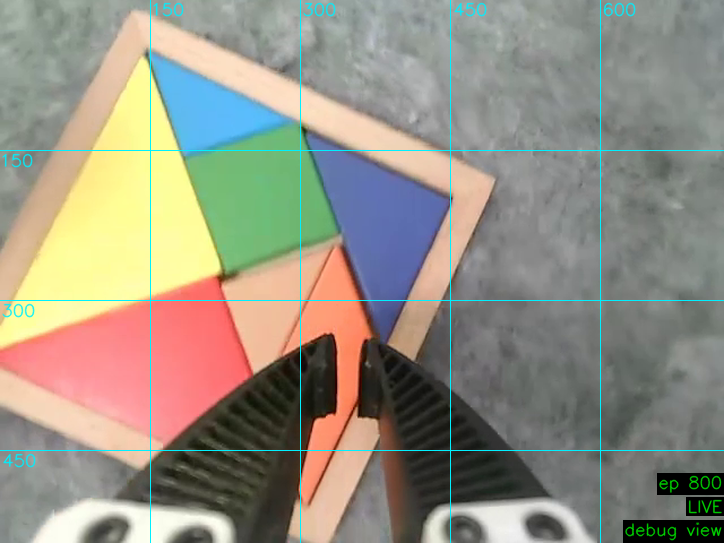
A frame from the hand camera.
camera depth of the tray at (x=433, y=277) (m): 0.152
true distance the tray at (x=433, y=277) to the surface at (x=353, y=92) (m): 0.064
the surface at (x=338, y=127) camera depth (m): 0.156
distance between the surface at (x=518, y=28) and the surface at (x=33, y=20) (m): 0.154
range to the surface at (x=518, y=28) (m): 0.165
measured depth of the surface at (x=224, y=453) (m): 0.087
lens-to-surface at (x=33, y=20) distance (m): 0.163
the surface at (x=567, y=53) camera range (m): 0.165
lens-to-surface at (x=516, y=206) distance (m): 0.164
